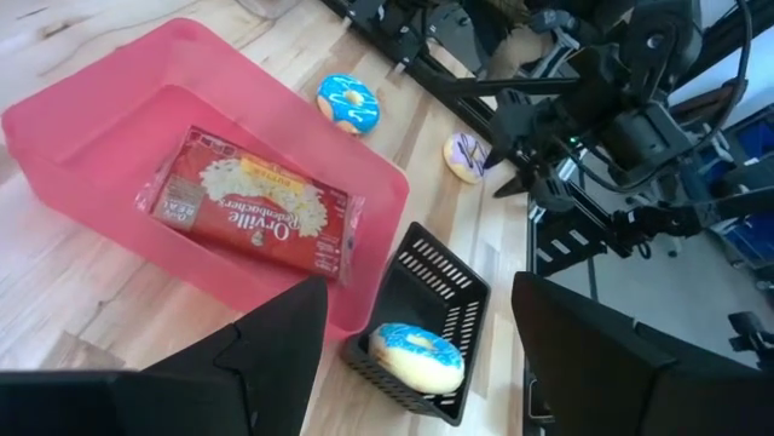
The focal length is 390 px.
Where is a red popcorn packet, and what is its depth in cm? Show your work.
Pixel: (224, 195)
Edges: (162, 168), (352, 248)
Span in the image = √((352 − 162)² + (248 − 168)²) = 206 px
True span ≈ 17.7 cm
Distance = focal length × true span ÷ span in the image = 390 × 17.7 ÷ 206 = 33.5 cm
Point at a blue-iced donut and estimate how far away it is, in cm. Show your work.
Pixel: (347, 103)
Edges: (321, 82), (375, 123)
Span in the image = √((375 − 321)² + (123 − 82)²) = 68 px
True span ≈ 8.0 cm
Distance = focal length × true span ÷ span in the image = 390 × 8.0 ÷ 68 = 45.9 cm
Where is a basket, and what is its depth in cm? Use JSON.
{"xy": [433, 292], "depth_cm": 43.4}
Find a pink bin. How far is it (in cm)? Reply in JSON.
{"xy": [94, 131], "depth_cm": 29.8}
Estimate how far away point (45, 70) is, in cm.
31.0
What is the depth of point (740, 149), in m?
3.393
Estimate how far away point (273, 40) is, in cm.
49.5
